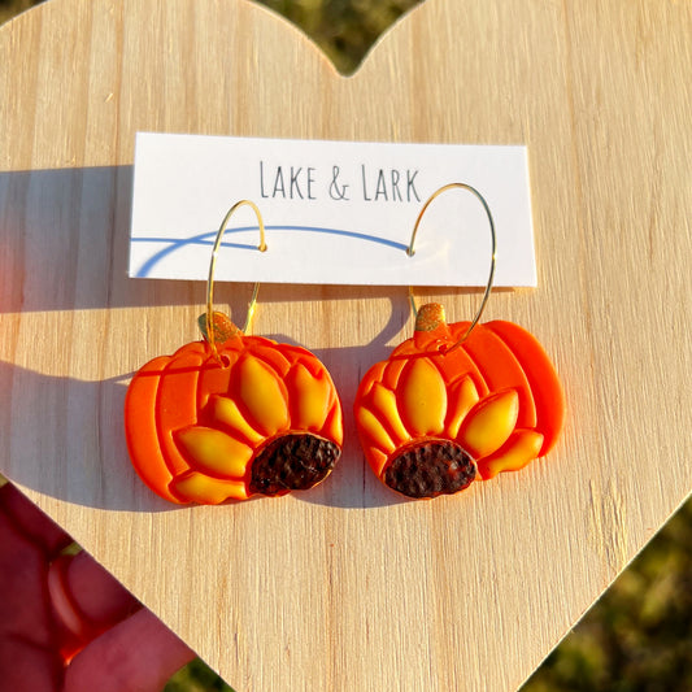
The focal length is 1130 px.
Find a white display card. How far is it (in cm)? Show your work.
Location: (329, 210)
Opposite edges: (134, 203), (527, 218)
Apparent size = sqrt((527 - 134)**2 + (218 - 203)**2) = 393 px
Real size ~ 8.8 cm
Distance from the camera = focal length * real size / apparent size = 1130 * 8.8 / 393 = 25.3 cm
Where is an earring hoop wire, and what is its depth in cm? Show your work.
Location: (492, 252)
Opposite edges: (453, 183), (466, 338)
Apparent size = sqrt((466 - 453)**2 + (338 - 183)**2) = 156 px
Real size ~ 3.4 cm
Distance from the camera = focal length * real size / apparent size = 1130 * 3.4 / 156 = 24.6 cm
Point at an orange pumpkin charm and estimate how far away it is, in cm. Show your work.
Location: (234, 420)
Opposite edges: (125, 427), (340, 412)
Apparent size = sqrt((340 - 125)**2 + (427 - 412)**2) = 216 px
Real size ~ 4.5 cm
Distance from the camera = focal length * real size / apparent size = 1130 * 4.5 / 216 = 23.5 cm
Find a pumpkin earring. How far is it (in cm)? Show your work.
Location: (458, 399)
Opposite edges: (404, 492), (492, 220)
Apparent size = sqrt((492 - 404)**2 + (492 - 220)**2) = 286 px
Real size ~ 6.0 cm
Distance from the camera = focal length * real size / apparent size = 1130 * 6.0 / 286 = 23.7 cm
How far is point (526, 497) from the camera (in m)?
0.24
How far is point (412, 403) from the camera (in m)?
0.23
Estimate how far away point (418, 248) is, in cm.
25.1
